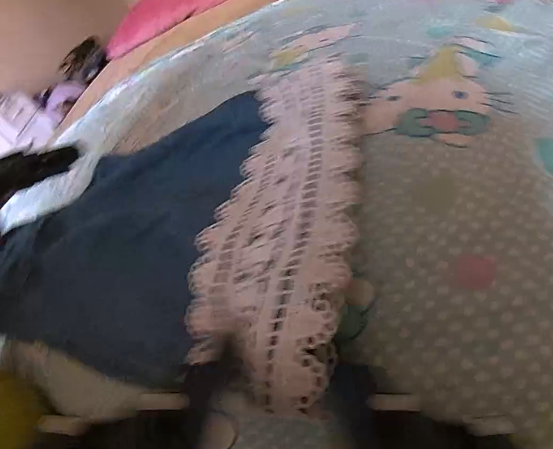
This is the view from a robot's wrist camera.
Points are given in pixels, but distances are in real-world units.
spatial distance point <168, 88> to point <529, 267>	49cm
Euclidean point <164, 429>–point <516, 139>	18cm
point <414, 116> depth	16cm
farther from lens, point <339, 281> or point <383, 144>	point <383, 144>
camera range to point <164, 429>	7cm
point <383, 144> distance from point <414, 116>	3cm
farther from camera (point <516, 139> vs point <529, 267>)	point <516, 139>
